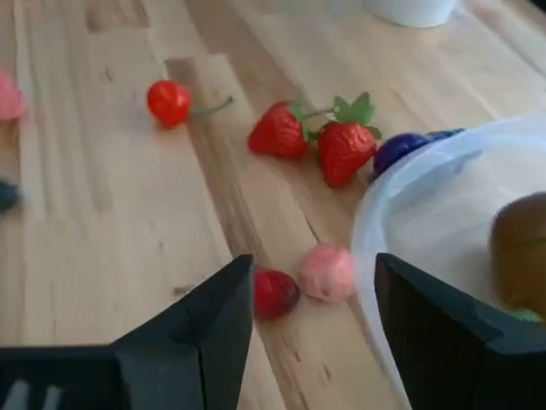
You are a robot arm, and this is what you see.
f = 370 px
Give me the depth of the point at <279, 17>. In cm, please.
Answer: 31.3
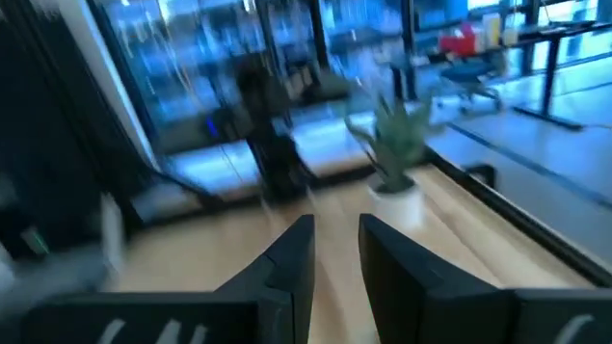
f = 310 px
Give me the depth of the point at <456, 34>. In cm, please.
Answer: 261.1
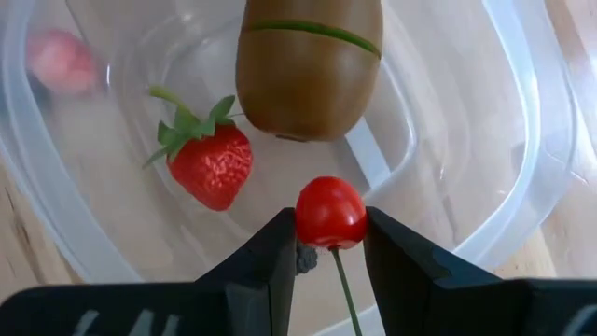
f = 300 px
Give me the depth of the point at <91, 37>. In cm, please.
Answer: 13.4
